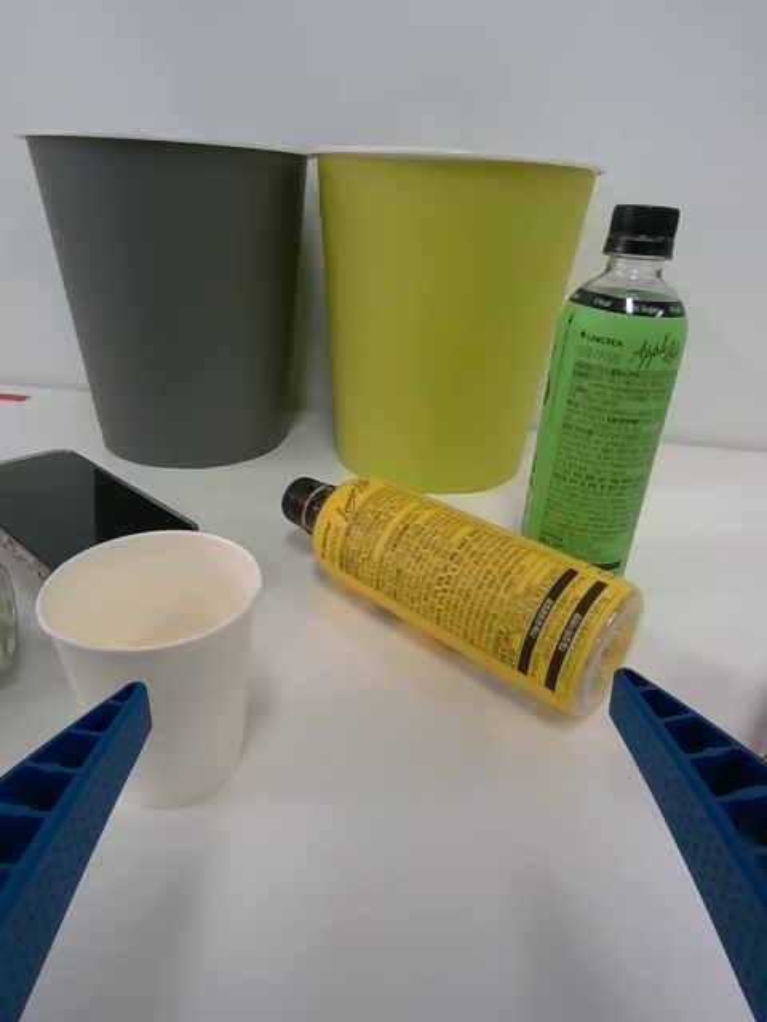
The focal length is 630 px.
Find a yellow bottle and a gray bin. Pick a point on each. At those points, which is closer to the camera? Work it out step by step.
Yellow bottle: at (566, 633), depth ≈ 25.2 cm
Gray bin: at (182, 293), depth ≈ 42.8 cm
Depths: 25.2 < 42.8
Closer to the camera: yellow bottle
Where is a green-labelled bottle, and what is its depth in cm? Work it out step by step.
Location: (614, 368)
Edge pixels: (550, 366), (670, 397)
Span in the image = √((670 - 550)² + (397 - 366)²) = 124 px
Physical span ≈ 6.0 cm
Distance from the camera = focal length × physical span / span in the image = 630 × 6.0 / 124 = 30.5 cm
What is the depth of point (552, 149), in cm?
50.7
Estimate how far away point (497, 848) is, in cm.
22.1
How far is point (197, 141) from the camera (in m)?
0.378
